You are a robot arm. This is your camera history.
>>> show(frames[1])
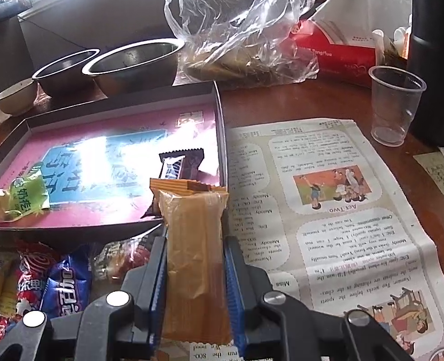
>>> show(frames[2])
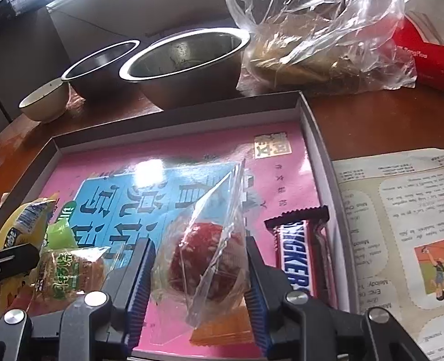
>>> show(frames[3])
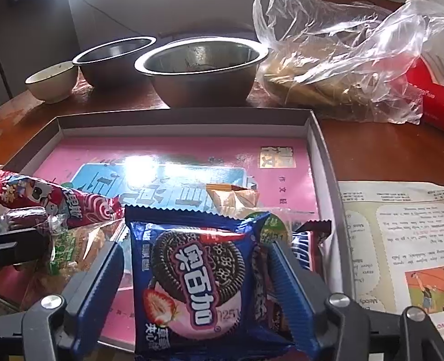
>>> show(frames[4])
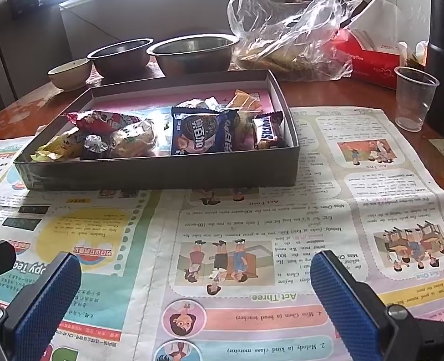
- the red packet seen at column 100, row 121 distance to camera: 27.8 centimeters
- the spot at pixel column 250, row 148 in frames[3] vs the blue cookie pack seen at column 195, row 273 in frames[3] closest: The blue cookie pack seen at column 195, row 273 in frames[3]
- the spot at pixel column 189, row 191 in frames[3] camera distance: 23.0 centimeters
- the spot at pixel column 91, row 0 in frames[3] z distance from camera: 102.9 centimeters
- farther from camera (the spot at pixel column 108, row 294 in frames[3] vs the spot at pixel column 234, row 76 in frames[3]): The spot at pixel column 234, row 76 in frames[3]
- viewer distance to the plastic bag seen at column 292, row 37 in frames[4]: 36.8 centimeters
